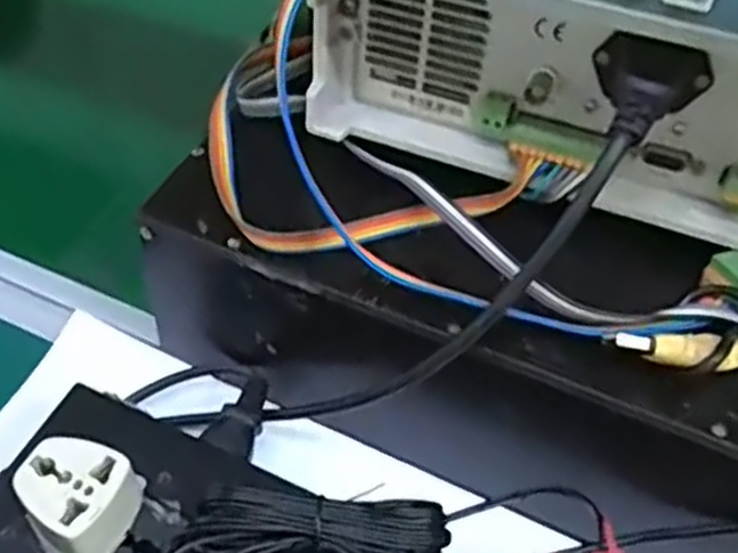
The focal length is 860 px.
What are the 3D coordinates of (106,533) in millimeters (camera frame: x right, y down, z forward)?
(-102, 100, 328)

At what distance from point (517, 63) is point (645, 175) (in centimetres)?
7.0

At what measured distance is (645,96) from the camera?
30.5 centimetres

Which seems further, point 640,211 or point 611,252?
point 611,252

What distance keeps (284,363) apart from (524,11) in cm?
20.0

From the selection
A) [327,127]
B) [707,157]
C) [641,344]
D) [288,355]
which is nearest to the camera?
[641,344]

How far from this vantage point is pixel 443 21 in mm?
354

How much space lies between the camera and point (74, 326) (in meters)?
0.462

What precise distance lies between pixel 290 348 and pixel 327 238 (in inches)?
3.59

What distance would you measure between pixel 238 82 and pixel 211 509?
0.208m

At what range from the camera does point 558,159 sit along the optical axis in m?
0.361

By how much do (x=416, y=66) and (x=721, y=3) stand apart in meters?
0.134

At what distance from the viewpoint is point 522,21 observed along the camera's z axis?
339mm

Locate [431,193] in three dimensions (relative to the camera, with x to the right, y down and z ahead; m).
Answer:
(0.026, -0.035, 0.368)

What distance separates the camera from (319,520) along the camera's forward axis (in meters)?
0.319

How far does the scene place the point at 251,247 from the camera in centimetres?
36.6

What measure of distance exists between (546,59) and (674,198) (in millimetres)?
77

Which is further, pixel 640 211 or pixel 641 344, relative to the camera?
pixel 640 211

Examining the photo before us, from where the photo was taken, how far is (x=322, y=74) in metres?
0.378

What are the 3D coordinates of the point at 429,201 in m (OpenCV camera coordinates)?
(0.025, -0.032, 0.368)

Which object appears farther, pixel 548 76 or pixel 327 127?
pixel 327 127

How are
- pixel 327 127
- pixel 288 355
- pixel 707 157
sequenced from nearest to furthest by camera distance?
pixel 707 157 → pixel 327 127 → pixel 288 355

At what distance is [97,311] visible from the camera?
0.472 meters
